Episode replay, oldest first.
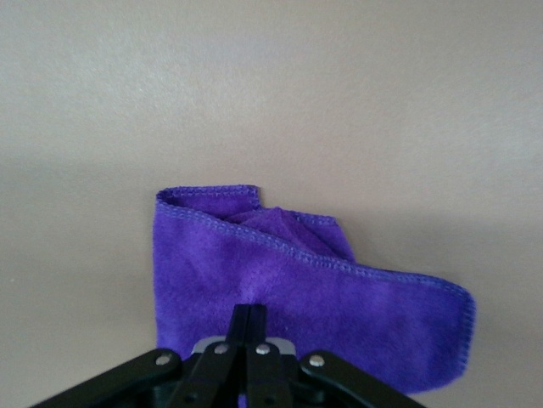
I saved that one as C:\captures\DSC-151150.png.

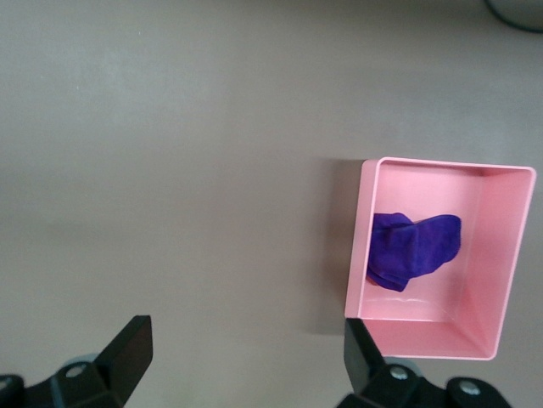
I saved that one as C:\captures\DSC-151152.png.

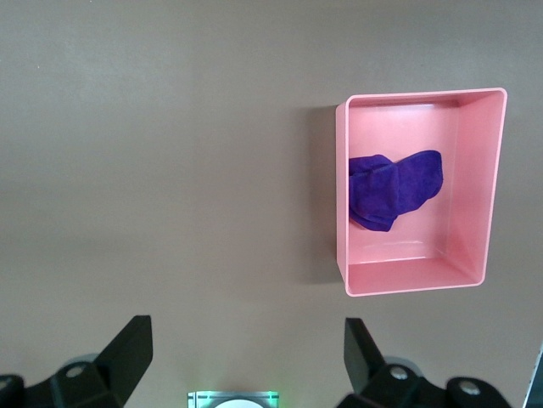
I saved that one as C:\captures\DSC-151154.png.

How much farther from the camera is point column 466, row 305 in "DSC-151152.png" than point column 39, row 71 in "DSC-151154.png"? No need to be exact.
82 mm
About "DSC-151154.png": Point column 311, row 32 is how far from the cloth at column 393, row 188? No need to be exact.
291 mm
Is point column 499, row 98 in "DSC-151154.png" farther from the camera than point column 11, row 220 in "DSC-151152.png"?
no
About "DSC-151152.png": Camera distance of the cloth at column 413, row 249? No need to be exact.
546 mm
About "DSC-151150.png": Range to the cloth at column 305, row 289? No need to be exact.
170 mm
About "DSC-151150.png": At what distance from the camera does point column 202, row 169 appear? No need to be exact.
192 mm
